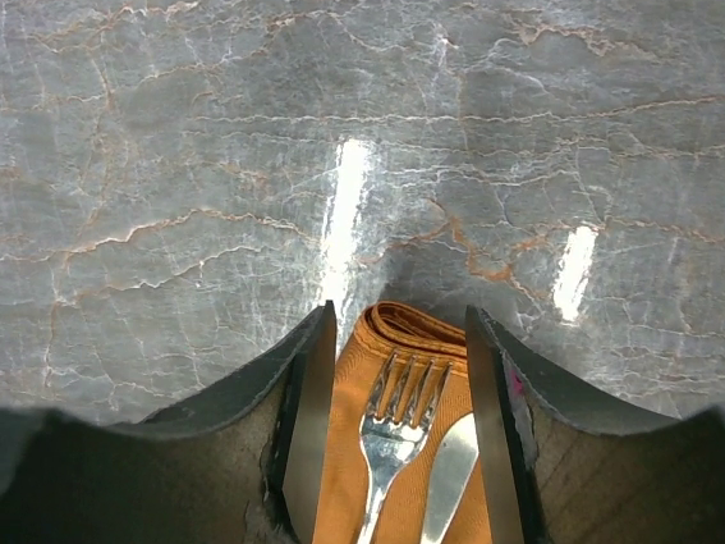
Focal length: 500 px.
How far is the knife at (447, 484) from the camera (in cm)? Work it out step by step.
Actual size ≈ 1.4 cm
Opposite edges: (429, 477), (463, 490)
Apparent size = √((463 − 429)² + (490 − 477)²) = 36 px
Depth = focal length × actual size / apparent size = 500 × 1.4 / 36 = 19.4 cm
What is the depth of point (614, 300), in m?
0.180
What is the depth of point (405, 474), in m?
0.192
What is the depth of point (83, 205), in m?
0.202
